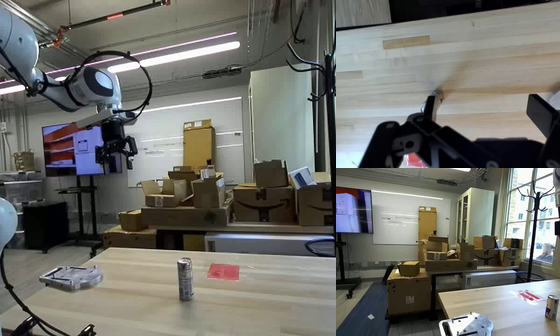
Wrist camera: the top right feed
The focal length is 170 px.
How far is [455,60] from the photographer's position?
0.621 m

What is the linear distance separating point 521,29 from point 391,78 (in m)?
0.506

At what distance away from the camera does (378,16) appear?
633 millimetres

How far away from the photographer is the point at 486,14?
1.868 ft

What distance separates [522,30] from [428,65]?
34.4 cm

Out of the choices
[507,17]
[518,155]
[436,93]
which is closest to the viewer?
[518,155]

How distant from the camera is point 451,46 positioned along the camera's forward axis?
612mm

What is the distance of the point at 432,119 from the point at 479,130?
57.1 centimetres

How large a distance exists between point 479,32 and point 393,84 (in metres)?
0.384

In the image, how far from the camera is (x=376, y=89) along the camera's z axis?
700mm

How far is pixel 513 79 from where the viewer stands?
60.2 centimetres

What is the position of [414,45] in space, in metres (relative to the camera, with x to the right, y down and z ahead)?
(-0.124, -0.144, 0.633)

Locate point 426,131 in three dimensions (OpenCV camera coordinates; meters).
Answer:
(-0.013, 0.029, 0.103)

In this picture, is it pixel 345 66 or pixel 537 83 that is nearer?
pixel 537 83

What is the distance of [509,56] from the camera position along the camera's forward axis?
58.8 cm

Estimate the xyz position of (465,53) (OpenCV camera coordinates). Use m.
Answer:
(0.061, -0.109, 0.610)

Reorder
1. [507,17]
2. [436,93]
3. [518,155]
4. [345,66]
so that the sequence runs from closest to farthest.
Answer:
[518,155] → [507,17] → [436,93] → [345,66]

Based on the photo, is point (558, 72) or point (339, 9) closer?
point (558, 72)

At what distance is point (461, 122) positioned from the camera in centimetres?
67.1

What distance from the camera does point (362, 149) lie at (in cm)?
78.0

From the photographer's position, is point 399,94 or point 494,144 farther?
point 399,94

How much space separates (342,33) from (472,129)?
0.632 meters

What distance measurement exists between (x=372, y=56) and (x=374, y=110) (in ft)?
0.744
